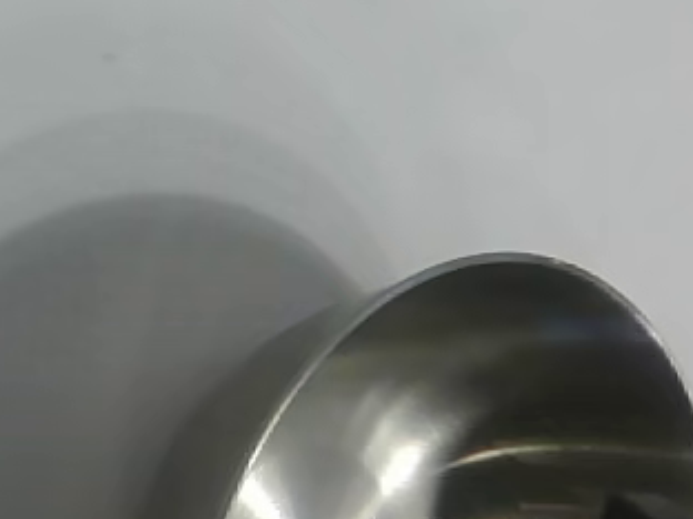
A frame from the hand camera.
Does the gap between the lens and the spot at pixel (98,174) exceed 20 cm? yes
